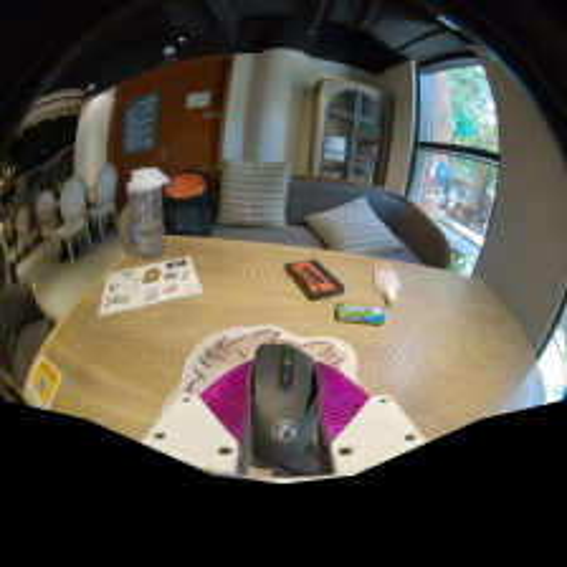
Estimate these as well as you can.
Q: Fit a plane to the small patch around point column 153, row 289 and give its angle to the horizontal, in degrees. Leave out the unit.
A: 0
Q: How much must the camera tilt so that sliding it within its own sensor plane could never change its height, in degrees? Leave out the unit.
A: 57
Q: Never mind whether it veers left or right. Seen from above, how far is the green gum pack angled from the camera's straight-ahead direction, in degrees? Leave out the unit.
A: 85
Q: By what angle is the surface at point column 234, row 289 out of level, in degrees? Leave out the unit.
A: 0
